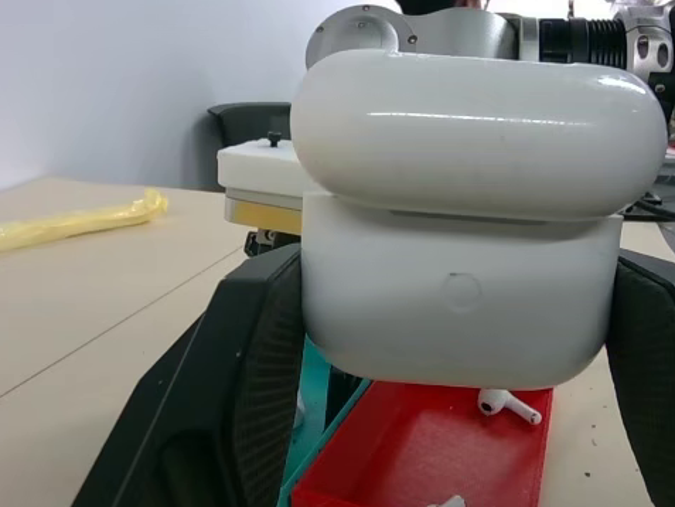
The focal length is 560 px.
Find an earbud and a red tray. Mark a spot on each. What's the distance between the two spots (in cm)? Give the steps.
Earbud: at (493, 400), depth ≈ 32.4 cm
Red tray: at (418, 445), depth ≈ 30.2 cm
Offset in the image plane ≈ 4.7 cm
Depth offset = 32.4 - 30.2 = 2.2 cm
Straight-line distance = √(offset in the image plane² + depth offset²) = √(4.7² + 2.2²) = 5.2 cm
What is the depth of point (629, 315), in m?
0.084
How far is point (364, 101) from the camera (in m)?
0.076
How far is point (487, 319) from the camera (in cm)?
8.4
